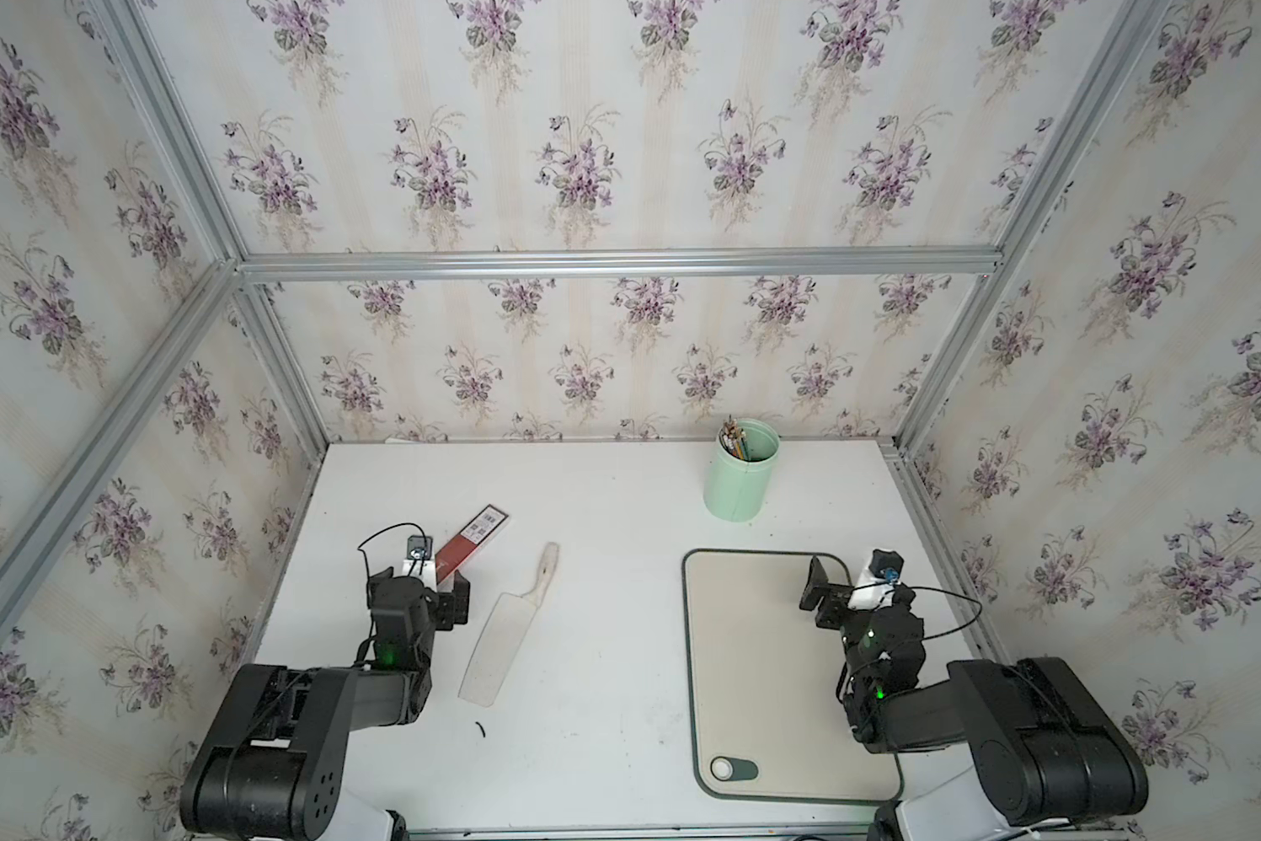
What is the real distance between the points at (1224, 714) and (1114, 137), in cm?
71.7
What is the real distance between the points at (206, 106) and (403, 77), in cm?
26.5
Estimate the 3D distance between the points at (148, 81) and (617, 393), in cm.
79.4
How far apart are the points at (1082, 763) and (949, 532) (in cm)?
77.1
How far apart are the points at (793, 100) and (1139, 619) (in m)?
0.81
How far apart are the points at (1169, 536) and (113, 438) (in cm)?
124.8
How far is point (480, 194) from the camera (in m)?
0.91
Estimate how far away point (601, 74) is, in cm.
80.7
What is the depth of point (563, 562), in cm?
104.3
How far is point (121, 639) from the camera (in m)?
0.76
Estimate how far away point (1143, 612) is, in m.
0.78
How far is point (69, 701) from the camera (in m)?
0.68
